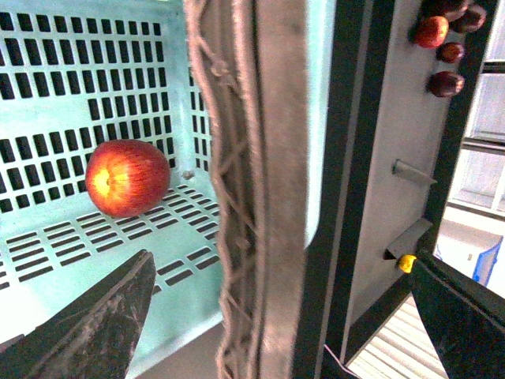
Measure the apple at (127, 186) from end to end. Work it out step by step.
True span ≈ 7.8 cm
Opposite edges: (127, 140), (127, 217)
Span in pixels = 217 - 140 = 77 px
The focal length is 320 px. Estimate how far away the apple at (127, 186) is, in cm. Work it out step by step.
Depth = focal length * true span / span in pixels = 320 * 7.8 / 77 = 32.4 cm
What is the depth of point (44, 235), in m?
0.299
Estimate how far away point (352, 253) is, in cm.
74.6
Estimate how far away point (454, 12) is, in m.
0.777
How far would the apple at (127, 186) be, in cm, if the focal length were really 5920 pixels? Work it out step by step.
Depth = focal length * true span / span in pixels = 5920 * 7.8 / 77 = 599.7 cm
